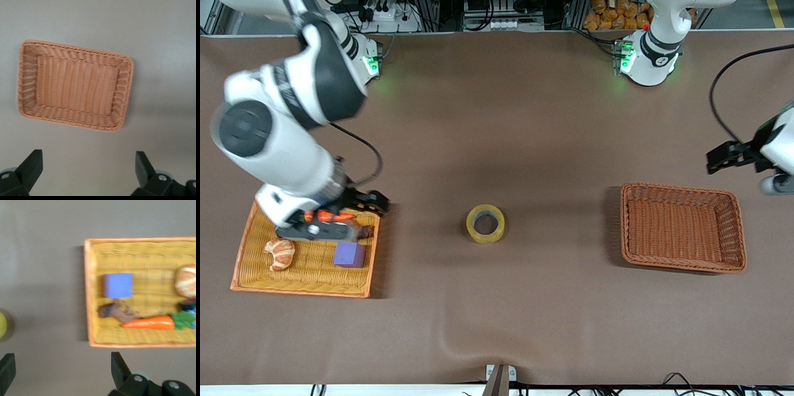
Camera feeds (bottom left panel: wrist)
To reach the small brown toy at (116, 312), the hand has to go right.
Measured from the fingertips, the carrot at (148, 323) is 379 millimeters away.
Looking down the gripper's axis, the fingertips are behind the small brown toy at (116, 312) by 294 millimeters.
